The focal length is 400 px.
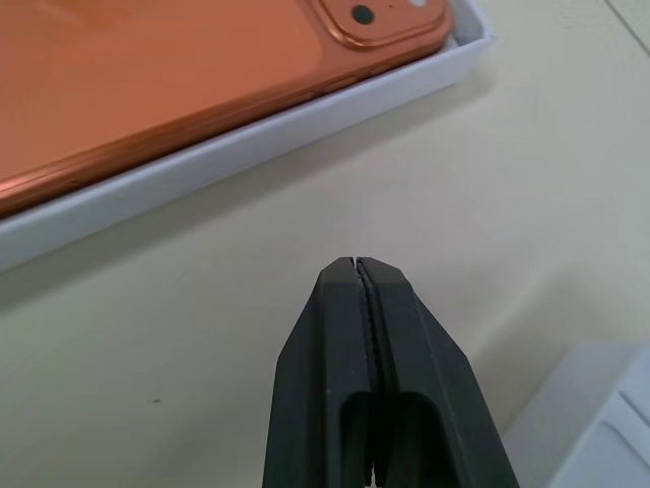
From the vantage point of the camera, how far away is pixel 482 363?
131 mm

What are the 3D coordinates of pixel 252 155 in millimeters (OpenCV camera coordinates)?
(-21, -28, 126)

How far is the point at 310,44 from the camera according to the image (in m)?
0.125

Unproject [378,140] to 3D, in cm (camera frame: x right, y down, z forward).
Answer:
(2.1, -3.7, 14.5)

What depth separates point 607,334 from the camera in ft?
0.472

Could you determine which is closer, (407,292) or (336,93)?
(407,292)

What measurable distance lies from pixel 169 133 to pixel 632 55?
21.8 centimetres

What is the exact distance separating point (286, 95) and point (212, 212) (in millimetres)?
42

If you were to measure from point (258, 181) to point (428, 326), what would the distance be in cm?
7.9

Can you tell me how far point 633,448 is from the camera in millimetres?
122

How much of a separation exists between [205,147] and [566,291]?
135mm

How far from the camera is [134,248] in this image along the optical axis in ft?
0.385

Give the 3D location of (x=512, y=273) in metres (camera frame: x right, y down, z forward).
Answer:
(0.069, 0.011, 0.143)

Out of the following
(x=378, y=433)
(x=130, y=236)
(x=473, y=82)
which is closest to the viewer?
(x=378, y=433)

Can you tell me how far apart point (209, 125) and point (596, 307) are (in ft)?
0.489

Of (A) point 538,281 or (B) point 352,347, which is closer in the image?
(B) point 352,347

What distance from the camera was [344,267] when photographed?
85 mm

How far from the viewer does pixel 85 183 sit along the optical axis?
10.5 cm

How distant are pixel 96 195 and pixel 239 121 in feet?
0.144

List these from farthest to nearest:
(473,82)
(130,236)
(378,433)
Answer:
(473,82) > (130,236) > (378,433)

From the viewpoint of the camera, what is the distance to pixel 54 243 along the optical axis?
11.0 centimetres

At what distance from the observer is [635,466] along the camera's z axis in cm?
12.0
